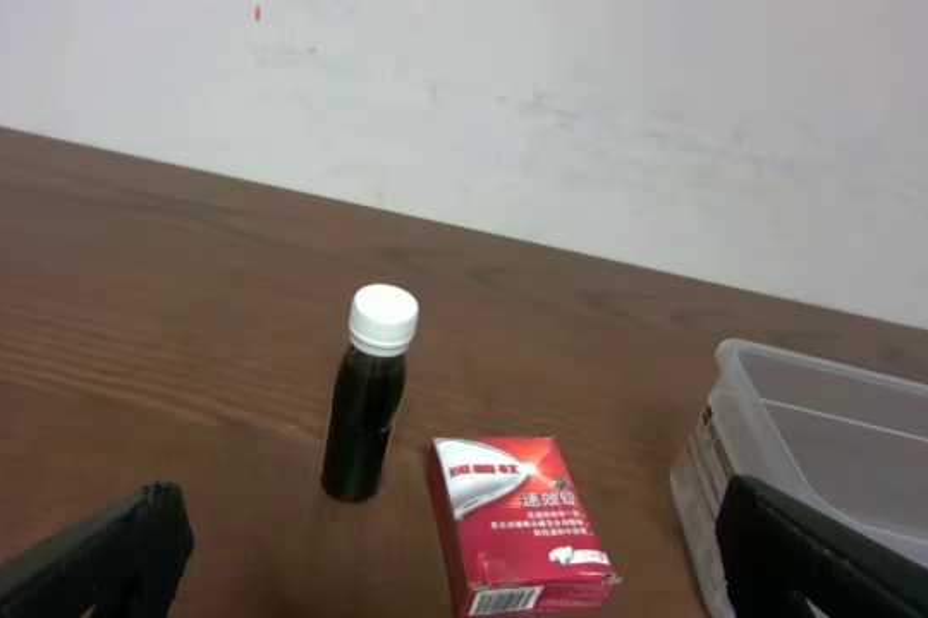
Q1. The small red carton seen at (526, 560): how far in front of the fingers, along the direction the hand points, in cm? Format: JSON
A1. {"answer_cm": 10.0}

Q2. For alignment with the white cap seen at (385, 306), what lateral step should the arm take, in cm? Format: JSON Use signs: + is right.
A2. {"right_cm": -2.3}

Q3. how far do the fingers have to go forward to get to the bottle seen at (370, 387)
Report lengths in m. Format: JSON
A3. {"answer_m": 0.139}

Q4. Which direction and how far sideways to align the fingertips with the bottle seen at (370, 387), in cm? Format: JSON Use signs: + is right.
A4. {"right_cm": -3.1}

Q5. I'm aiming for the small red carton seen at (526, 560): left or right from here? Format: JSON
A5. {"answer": "right"}

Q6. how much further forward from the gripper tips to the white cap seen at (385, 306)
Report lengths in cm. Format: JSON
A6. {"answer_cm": 14.4}

